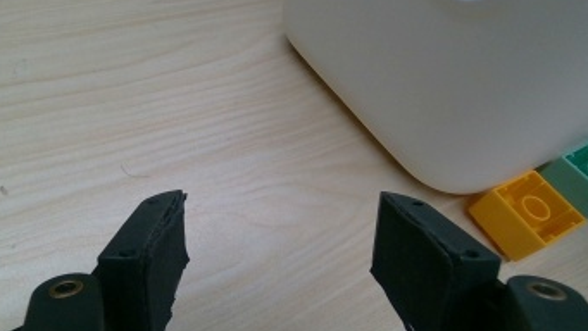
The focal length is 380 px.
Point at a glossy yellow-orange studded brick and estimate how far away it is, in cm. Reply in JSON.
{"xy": [525, 214], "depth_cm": 16.8}
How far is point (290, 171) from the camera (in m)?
0.190
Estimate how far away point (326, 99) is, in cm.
22.3
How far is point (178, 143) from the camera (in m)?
0.190
